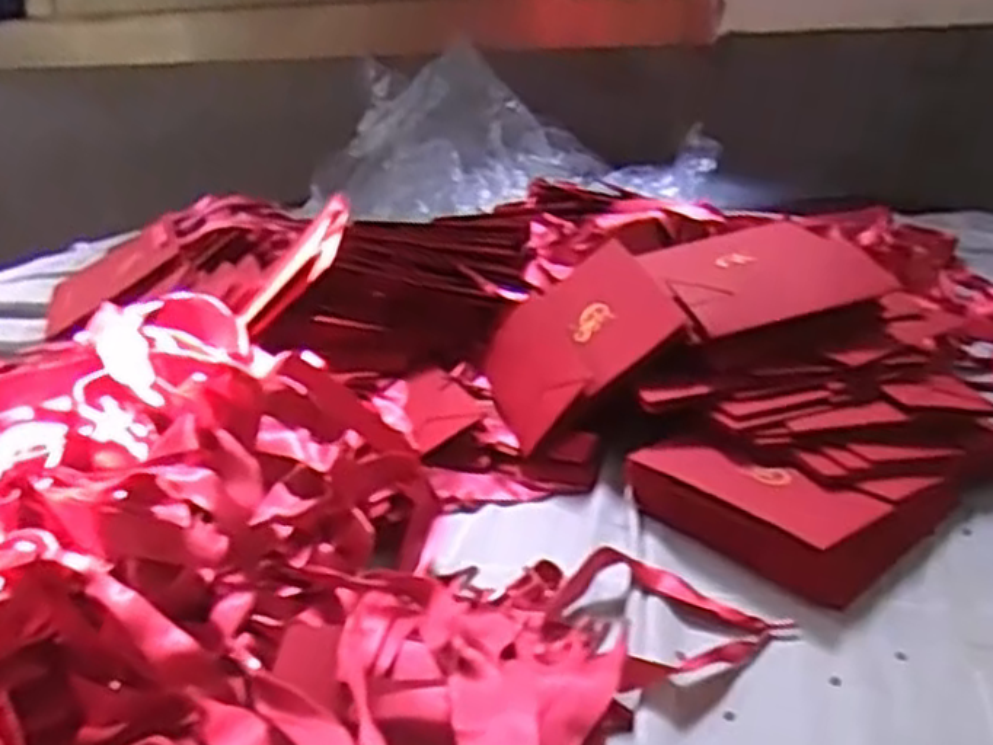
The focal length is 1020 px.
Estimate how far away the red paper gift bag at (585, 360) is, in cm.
72.0
